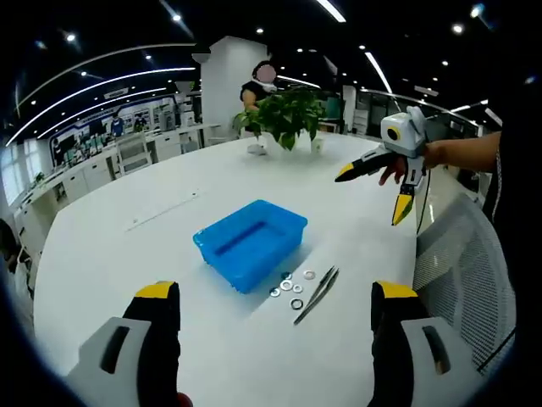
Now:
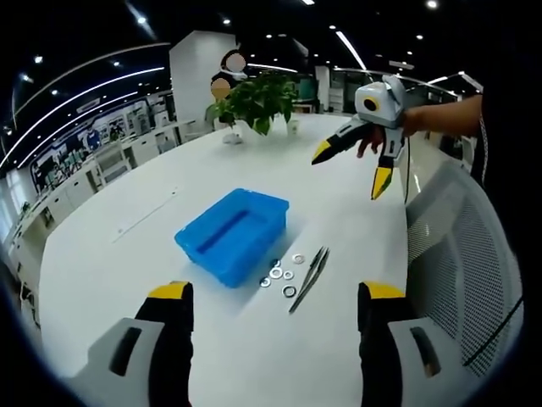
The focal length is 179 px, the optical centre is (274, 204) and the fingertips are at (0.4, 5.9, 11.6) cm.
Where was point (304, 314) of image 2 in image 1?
[310, 326]
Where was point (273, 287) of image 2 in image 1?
[282, 297]
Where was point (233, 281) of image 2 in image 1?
[245, 287]
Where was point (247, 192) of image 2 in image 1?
[268, 204]
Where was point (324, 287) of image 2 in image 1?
[331, 304]
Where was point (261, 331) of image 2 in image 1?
[265, 338]
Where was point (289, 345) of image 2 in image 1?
[290, 354]
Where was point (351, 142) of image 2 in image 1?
[374, 168]
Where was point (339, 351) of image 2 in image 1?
[342, 363]
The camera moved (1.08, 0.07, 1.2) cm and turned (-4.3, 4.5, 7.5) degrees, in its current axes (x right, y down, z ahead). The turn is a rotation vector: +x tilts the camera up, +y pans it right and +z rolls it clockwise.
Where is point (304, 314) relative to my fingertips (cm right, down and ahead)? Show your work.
Same point in image 1: (310, 326)
Lens distortion: too large to triangulate
Depth by eye ≈ 19.3 cm
Right of the camera ≈ 3.7 cm
Down from the camera ≈ 13.9 cm
Offset = (right, down, depth) - fingertips = (3.7, 13.9, 19.3) - (0.4, 5.9, 11.6) = (3.3, 8.0, 7.7) cm
Between the fingers? no
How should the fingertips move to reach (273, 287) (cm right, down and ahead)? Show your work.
Same point in image 1: (282, 297)
Lens distortion: small
Without the rotation = (282, 297) rotated by (4.3, -4.5, -7.5) degrees = (279, 279)
Disparity in y = 279 - 287 = -8 px, too small to triangulate
Depth by eye ≈ 23.1 cm
Right of the camera ≈ -0.1 cm
Down from the camera ≈ 11.5 cm
Offset = (right, down, depth) - fingertips = (-0.1, 11.5, 23.1) - (0.4, 5.9, 11.6) = (-0.5, 5.6, 11.5) cm
Between the fingers? no
